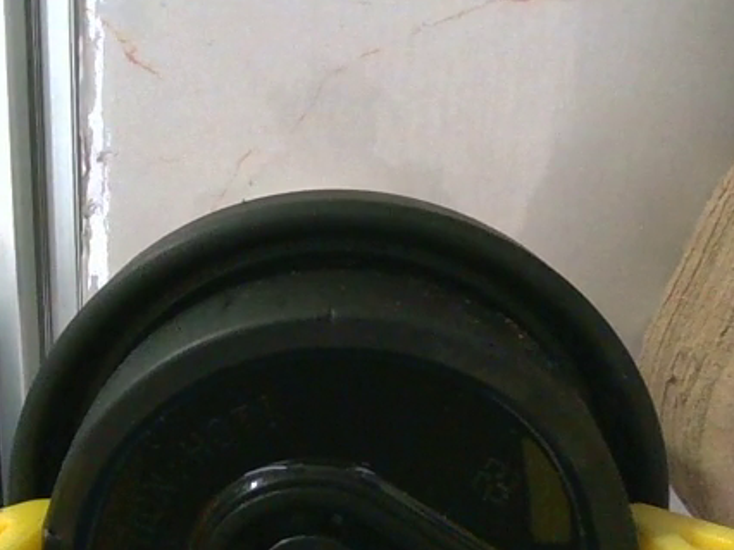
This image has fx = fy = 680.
From this vantage point, how far off is the takeout coffee at (x=352, y=464)?
A) 0.039 m B) 0.020 m C) 0.076 m D) 0.150 m
Answer:
C
For this image, is pixel (x=457, y=249) less than 0.2 m away from the camera?
A) Yes B) No
Answer:
A
I want to know how far pixel (x=466, y=480) is from the camera.
A) 0.077 m B) 0.041 m
Answer:
A
Quick check: how far is pixel (x=457, y=249) from the takeout coffee at (x=352, y=464)?
A) 0.007 m B) 0.014 m C) 0.030 m
Answer:
C
camera distance: pixel (x=441, y=531) less than pixel (x=45, y=219)?
A) Yes B) No
Answer:
A
Give me the depth of pixel (x=705, y=549).
A) 0.078 m B) 0.161 m
Answer:
A
How far is pixel (x=209, y=240) from where the picture was taken?
A) 0.084 m B) 0.182 m C) 0.395 m D) 0.039 m
Answer:
A
